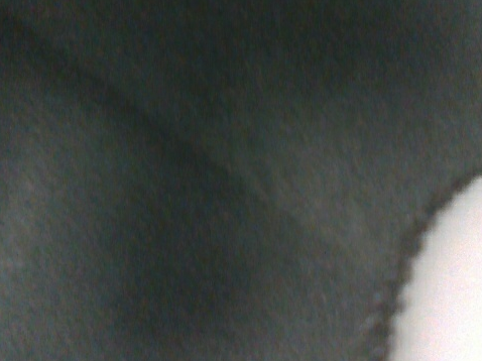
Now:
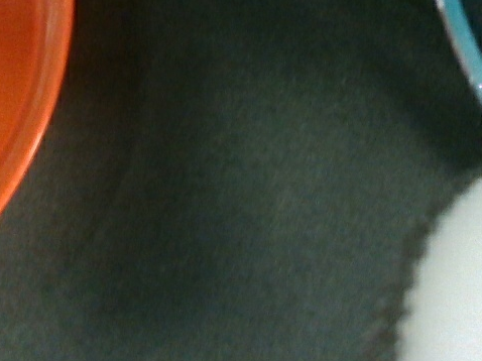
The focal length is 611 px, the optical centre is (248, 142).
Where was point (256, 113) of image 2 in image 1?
out of view
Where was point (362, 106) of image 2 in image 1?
out of view
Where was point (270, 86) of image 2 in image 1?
out of view
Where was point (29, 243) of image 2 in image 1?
out of view
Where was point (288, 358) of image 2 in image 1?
out of view
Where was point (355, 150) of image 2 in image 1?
out of view
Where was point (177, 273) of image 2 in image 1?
out of view
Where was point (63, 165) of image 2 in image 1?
out of view
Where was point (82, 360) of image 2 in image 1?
out of view
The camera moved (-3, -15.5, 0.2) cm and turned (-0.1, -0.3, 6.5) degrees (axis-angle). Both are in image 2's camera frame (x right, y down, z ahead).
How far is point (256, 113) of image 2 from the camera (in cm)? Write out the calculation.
Match in image 1: out of view, so can't triangulate
Depth ~ 16.7 cm
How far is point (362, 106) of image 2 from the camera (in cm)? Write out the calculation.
Match in image 1: out of view, so can't triangulate
Depth ~ 16.6 cm
